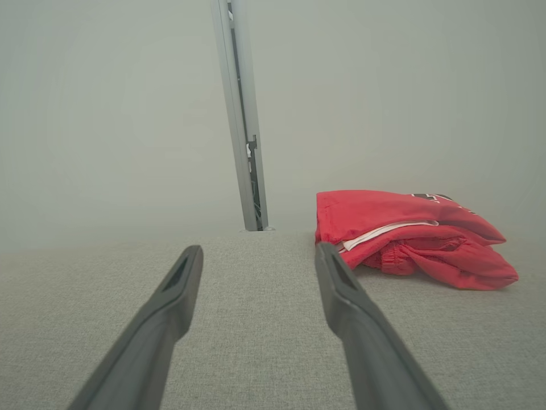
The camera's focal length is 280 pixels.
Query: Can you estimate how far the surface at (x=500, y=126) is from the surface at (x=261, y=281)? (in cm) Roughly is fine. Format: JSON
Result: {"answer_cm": 72}
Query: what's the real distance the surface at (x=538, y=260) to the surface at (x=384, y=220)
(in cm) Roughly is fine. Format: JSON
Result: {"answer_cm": 20}
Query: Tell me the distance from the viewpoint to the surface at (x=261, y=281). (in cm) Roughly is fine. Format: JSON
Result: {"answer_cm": 35}
